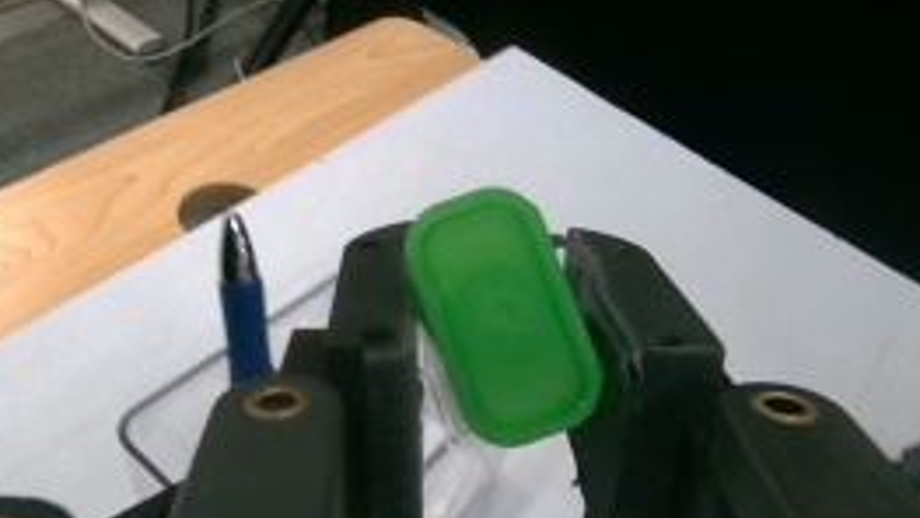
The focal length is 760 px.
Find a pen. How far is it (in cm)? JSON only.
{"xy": [243, 306], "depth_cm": 18.7}
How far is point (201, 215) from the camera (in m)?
0.398
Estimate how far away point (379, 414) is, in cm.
8.6
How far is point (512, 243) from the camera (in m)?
0.095
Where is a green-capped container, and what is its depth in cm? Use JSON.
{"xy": [501, 320], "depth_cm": 9.4}
